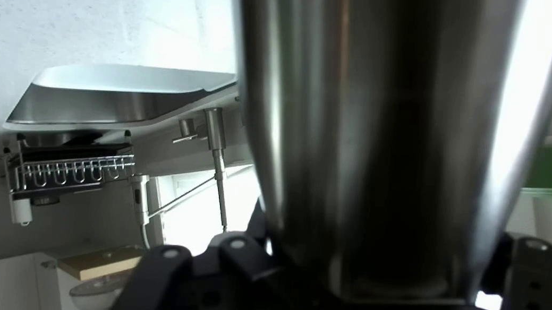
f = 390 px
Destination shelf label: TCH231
Where along the depth axis is the vessel at <393, 134>, counting from the camera? A rough figure will do. Don't use digits.

eighty-three millimetres

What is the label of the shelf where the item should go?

The destination shelf label is TCH231.

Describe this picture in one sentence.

A close-up of a shiny metal vessel at a black gripper fills much of the view, with a sink and a metal rack with wire loops on the left.

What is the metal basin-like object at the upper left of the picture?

It looks like a stainless steel sink set into a pale countertop.

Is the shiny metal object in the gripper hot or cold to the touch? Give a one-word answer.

Unknown

